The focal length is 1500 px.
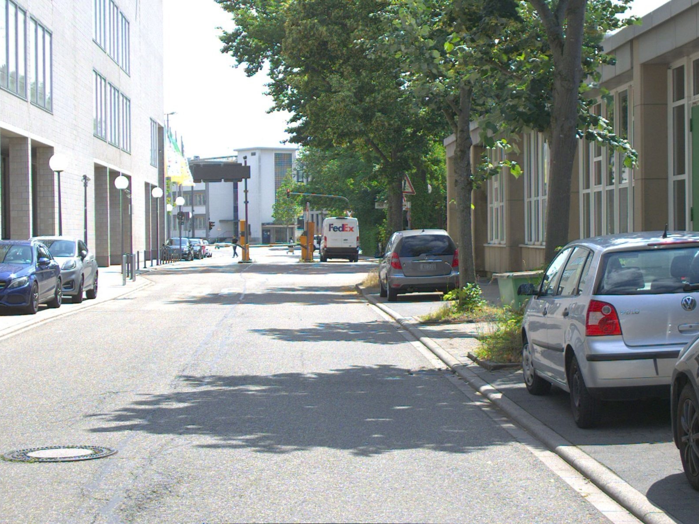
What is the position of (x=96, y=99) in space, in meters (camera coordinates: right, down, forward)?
(-10.64, -6.78, 62.71)

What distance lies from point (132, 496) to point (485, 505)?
2.09 meters

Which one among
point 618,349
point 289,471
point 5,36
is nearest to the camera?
point 289,471

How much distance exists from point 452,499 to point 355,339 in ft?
43.4

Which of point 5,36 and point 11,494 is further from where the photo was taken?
point 5,36

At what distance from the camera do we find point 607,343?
11.1 m

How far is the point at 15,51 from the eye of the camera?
4484cm

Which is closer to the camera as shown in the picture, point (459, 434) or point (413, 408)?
point (459, 434)

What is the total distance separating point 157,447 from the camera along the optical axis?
1092cm

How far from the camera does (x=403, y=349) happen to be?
795 inches

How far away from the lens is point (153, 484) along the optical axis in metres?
9.29

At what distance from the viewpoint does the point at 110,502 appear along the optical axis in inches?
342

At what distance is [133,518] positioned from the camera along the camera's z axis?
26.8ft

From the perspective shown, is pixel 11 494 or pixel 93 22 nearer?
pixel 11 494

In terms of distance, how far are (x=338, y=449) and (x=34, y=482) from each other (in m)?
2.41

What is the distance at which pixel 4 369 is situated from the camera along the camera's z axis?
17.8 meters

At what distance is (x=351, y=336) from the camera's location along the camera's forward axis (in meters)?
22.4

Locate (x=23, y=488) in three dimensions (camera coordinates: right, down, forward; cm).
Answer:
(-200, 138, 914)

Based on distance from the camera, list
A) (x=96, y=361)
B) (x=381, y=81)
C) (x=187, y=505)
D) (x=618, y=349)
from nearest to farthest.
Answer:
1. (x=187, y=505)
2. (x=618, y=349)
3. (x=96, y=361)
4. (x=381, y=81)

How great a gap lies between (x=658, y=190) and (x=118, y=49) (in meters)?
49.2

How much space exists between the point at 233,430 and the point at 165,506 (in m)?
3.25

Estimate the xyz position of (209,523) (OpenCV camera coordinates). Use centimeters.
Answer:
(-75, 139, 801)

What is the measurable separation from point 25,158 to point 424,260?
20592 mm
